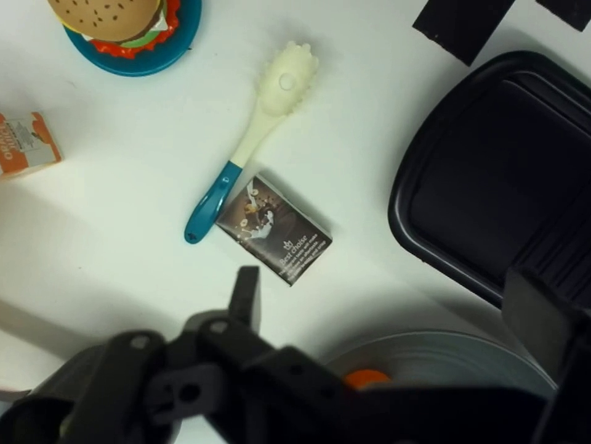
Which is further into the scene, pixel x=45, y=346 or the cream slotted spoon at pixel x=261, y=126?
pixel x=45, y=346
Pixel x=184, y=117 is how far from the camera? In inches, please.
12.8 inches
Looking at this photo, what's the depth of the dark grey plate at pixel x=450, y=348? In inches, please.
14.0 inches
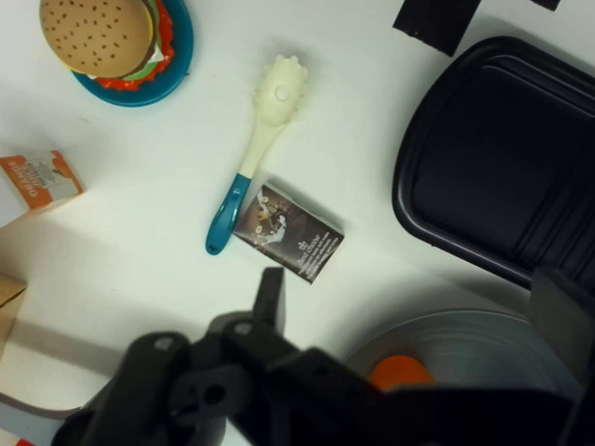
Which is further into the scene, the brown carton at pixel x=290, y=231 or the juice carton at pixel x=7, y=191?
the brown carton
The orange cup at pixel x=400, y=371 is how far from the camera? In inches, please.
14.0 inches
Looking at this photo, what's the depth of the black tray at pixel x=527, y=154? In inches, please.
13.1 inches
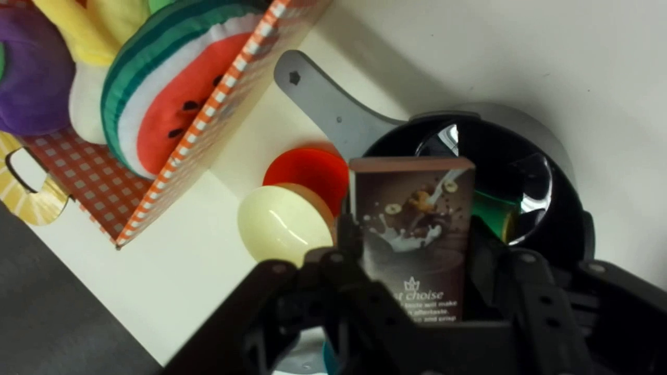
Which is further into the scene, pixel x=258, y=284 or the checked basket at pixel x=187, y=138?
the checked basket at pixel x=187, y=138
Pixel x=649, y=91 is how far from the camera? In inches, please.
8.1 inches
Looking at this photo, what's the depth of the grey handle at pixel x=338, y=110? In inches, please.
7.8 inches
